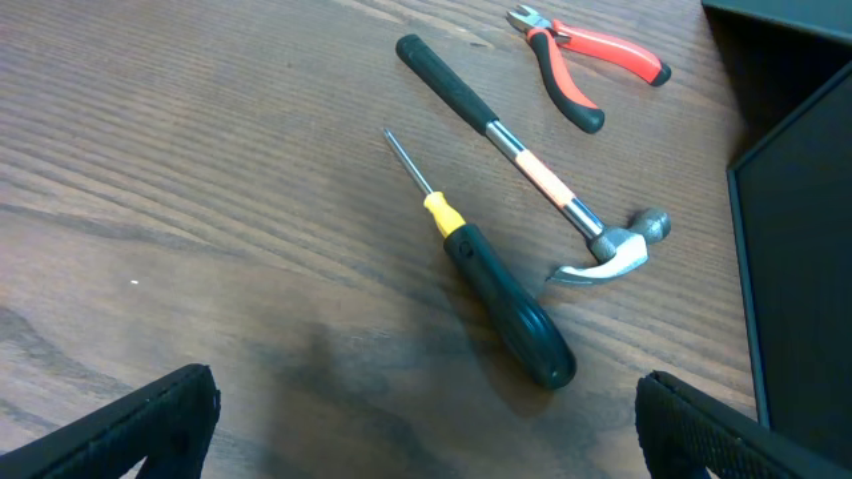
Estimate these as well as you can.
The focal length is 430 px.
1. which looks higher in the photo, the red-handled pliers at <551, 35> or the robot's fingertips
the red-handled pliers at <551, 35>
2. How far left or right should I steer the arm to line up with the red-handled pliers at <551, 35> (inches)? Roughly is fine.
3 in right
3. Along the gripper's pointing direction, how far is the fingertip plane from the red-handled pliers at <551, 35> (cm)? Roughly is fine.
23 cm
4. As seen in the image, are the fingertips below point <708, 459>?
no
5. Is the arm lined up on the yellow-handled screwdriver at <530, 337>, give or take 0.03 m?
no
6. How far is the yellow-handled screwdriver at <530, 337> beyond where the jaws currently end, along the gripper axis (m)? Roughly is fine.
0.06 m
